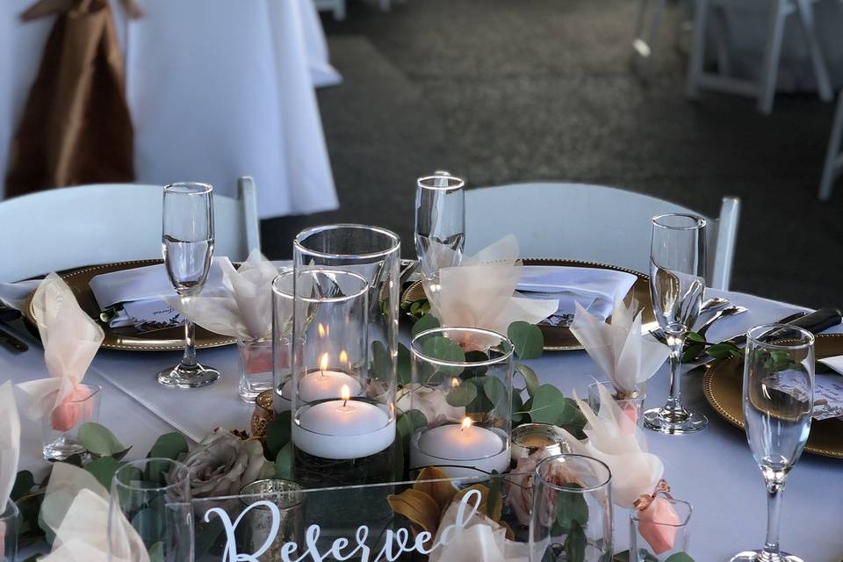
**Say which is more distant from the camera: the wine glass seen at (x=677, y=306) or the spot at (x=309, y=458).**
the wine glass seen at (x=677, y=306)

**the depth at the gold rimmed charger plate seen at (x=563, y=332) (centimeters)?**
~190.6 cm

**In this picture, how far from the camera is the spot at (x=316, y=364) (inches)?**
~56.5 in

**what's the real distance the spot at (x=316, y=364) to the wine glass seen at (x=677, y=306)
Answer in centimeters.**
~46.5 cm

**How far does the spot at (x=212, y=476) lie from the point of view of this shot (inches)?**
~55.1 in

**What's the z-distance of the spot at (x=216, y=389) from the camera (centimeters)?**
~177.8 cm

